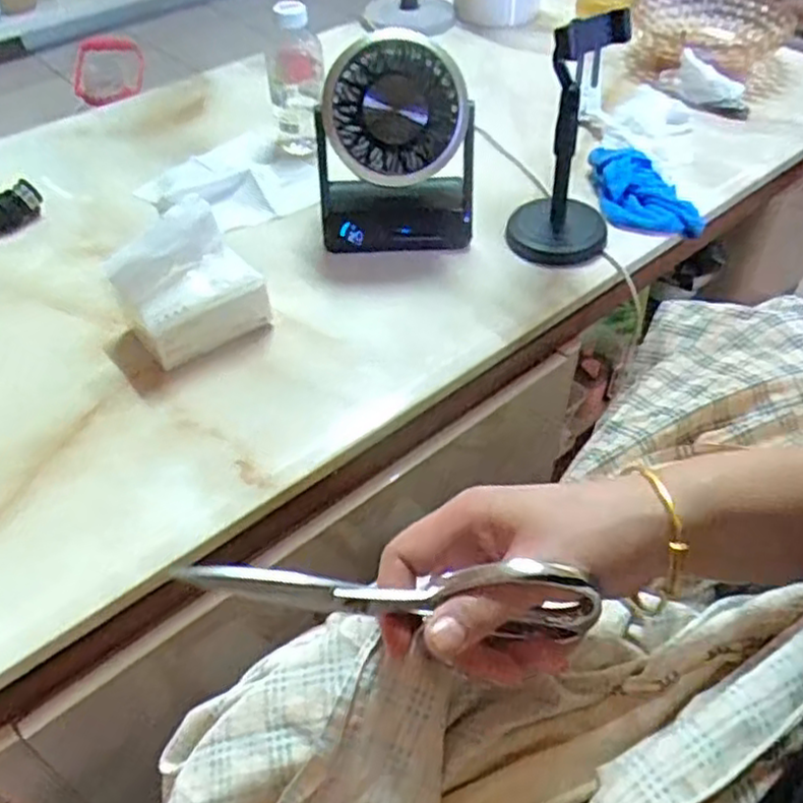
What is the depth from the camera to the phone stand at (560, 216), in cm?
74.7
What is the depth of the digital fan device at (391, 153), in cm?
77.6
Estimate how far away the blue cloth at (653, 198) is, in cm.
87.6
